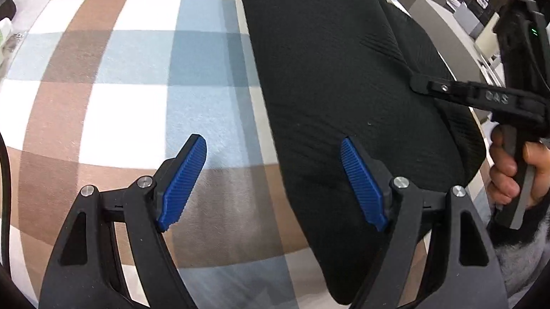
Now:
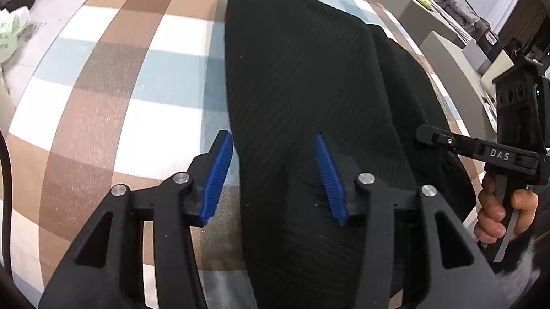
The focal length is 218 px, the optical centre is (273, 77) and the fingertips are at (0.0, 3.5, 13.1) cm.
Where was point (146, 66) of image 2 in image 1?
[110, 48]
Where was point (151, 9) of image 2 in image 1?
out of view
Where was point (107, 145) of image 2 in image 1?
[75, 135]
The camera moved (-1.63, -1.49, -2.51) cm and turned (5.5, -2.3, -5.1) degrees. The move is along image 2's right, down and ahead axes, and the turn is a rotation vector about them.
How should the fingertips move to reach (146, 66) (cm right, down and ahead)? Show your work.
In image 1: (110, 48)
Lens distortion: too large to triangulate
Estimated depth ≈ 20.9 cm
Right of the camera ≈ -13.9 cm
Down from the camera ≈ -1.2 cm
Offset = (right, down, depth) - fingertips = (-13.9, -1.2, 20.9) - (0.0, 3.5, 13.1) = (-13.9, -4.7, 7.8) cm
Is that point where the fingertips would close? no
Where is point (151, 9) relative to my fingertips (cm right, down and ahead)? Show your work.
In image 1: out of view, so can't triangulate
Estimated depth ≈ 27.4 cm
Right of the camera ≈ -18.0 cm
Down from the camera ≈ -10.0 cm
Offset = (right, down, depth) - fingertips = (-18.0, -10.0, 27.4) - (0.0, 3.5, 13.1) = (-18.0, -13.5, 14.3) cm
Is that point where the fingertips would close? no
